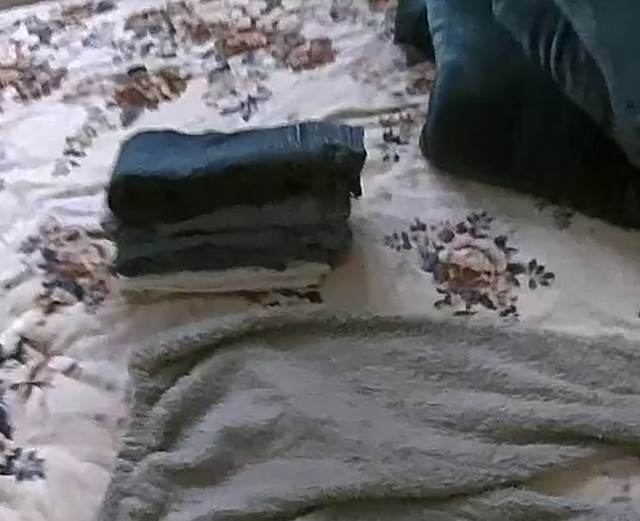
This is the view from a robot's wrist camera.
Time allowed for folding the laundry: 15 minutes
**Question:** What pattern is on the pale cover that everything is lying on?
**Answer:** It has a pattern of flowers and leaves.

**Question:** Which has the lower depth value, the spot at pixel (533, 373) or the spot at pixel (78, 248)?
**Answer:** The spot at pixel (533, 373).

**Question:** Between the spot @ (442, 497) and the spot at pixel (189, 230), what's the distance? Round it. Say it as you would aloud.
**Answer:** Forty-six centimetres.

**Question:** Tell which is farther away: the spot at pixel (84, 199) or the spot @ (442, 497).
**Answer:** The spot at pixel (84, 199).

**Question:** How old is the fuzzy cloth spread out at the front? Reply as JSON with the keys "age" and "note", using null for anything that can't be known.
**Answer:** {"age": null, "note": "The photo can't show how old the cloth is."}

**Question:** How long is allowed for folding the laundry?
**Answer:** 15 minutes

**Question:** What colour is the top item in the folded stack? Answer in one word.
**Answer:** Blue

**Question:** Could you work out the distance between the spot at pixel (84, 199) and the spot at pixel (533, 373)? Round it. Say it as you would aloud.
**Answer:** Seventy-three centimetres.

